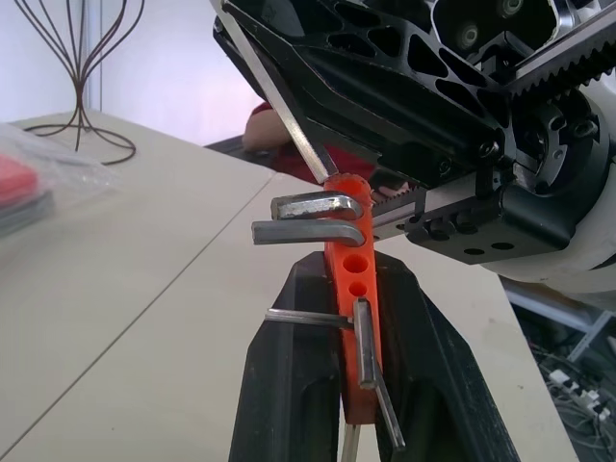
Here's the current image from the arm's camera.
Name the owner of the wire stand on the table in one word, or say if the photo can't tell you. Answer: Unknown
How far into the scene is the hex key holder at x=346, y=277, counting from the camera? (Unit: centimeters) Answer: 6.9 cm
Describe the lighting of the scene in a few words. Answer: Bright, with a pale background
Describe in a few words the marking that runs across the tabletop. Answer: A thin, dark straight line
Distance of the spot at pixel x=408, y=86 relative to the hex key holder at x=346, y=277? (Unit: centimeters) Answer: 4.2 cm
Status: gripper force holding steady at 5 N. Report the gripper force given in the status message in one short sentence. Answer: The gripper force is 5 N.
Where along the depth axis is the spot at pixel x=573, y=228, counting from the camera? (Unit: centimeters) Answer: 10.4 cm
